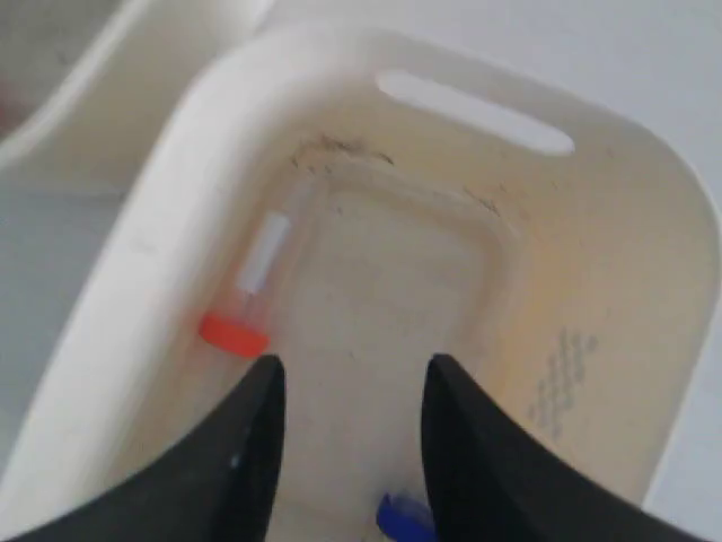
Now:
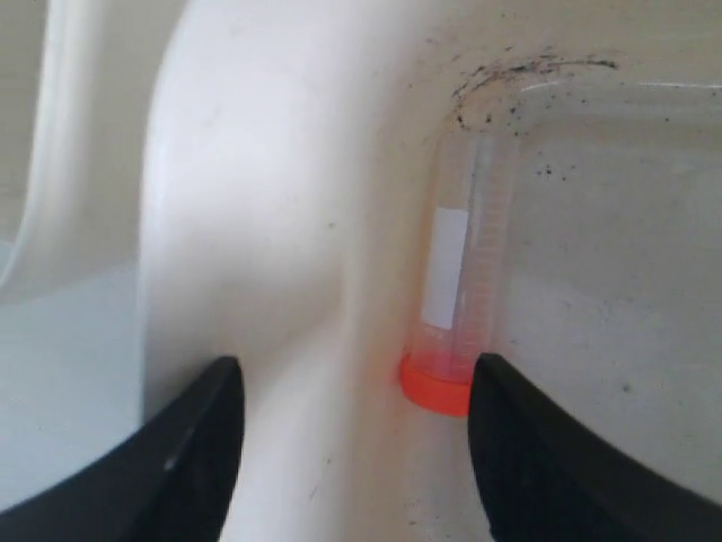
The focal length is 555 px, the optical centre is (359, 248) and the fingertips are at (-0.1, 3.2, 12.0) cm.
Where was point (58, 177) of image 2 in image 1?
out of view
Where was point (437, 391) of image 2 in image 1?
[235, 333]
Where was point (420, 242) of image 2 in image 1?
[249, 230]
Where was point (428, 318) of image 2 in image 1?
[240, 284]
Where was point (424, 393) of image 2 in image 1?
[224, 335]
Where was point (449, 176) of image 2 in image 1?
[280, 194]
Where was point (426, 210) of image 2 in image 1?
[258, 211]
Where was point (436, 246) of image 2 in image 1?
[261, 235]
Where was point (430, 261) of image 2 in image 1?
[253, 244]
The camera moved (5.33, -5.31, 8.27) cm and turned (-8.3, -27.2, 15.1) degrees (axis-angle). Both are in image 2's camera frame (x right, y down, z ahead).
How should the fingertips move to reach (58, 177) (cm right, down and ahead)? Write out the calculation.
In image 1: out of view, so can't triangulate
Depth: about 29.5 cm
Right of the camera: about -15.8 cm
Down from the camera: about -3.7 cm
From the fingertips = (right, down, depth) - fingertips = (-15.8, -3.7, 29.5) - (-0.1, 3.2, 12.0) = (-15.7, -6.9, 17.5) cm
Would the fingertips close on that exact spot? no
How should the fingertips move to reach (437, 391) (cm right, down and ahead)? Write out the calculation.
In image 1: (235, 333)
Lens distortion: small
With the camera's turn undone = (235, 333) rotated by (8.3, 27.2, -15.1) degrees = (517, 246)
Shift in y = 246 - 391 = -145 px
Pixels from centre = 246 - 248 = -2 px
Depth = (focal length * move down - pixels from centre * move ahead) / shift = (555 * (-5.31) - (-2) * 8.27) / (-145) = (-2947.05 - (-16.54)) / (-145) = -2930.51 / (-145) = 20.2 cm
Right of the camera = (x - centre x) * depth / focal length = (437 - 359) * 20.2 / 555 = 2.8 cm
Down from the camera = (y - centre y) * depth / focal length = (391 - 248) * 20.2 / 555 = 5.2 cm
From the fingertips = (right, down, depth) - fingertips = (2.8, 5.2, 20.2) - (-0.1, 3.2, 12.0) = (2.9, 2.0, 8.2) cm
Would the fingertips close on that exact spot? no
